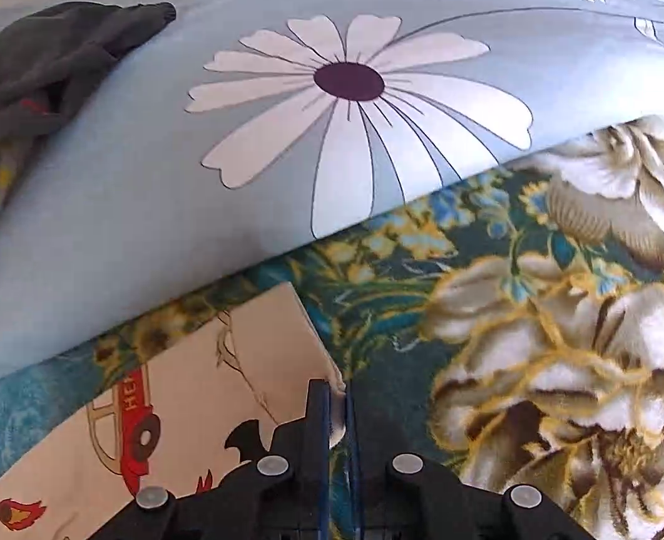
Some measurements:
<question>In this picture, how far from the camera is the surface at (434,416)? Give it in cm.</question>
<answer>16.1</answer>
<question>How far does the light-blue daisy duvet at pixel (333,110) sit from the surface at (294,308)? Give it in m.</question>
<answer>0.107</answer>
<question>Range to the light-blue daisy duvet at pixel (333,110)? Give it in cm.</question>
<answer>19.5</answer>
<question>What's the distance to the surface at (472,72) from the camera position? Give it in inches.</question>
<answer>7.8</answer>
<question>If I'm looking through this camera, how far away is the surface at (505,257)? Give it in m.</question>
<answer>0.197</answer>
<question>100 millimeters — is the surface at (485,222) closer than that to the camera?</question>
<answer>No</answer>
